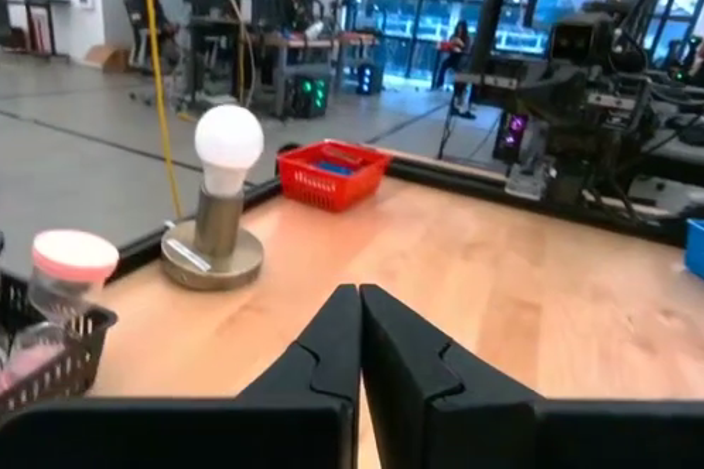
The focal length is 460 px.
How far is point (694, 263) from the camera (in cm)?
53.6
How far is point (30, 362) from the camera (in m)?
0.255
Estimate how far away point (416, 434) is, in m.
0.064
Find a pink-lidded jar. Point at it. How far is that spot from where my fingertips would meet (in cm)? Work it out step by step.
Where the fingertips would meet: at (354, 299), depth ≈ 11.0 cm
Pink-lidded jar: at (74, 256), depth ≈ 24.2 cm
Forward = object depth - fingertip depth = 24.2 - 11.0 = 13.2 cm
Right of the fingertips ≈ -13.6 cm
Down from the fingertips ≈ 0.0 cm
Total distance = sqrt(forward^2 + right^2 + down^2) = sqrt(13.2^2 + (-13.6)^2 + 0.0^2) = 19.0 cm
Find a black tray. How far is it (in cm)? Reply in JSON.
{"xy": [64, 377], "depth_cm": 26.4}
